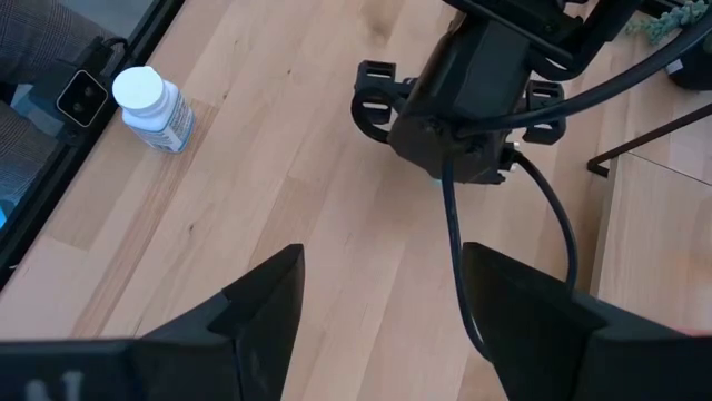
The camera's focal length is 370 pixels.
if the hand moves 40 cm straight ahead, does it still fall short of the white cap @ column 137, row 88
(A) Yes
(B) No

(B) No

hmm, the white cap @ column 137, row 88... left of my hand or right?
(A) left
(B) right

(A) left

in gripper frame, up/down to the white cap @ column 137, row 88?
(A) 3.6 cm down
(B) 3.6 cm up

(B) 3.6 cm up

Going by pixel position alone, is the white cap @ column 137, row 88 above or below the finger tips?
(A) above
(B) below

(A) above

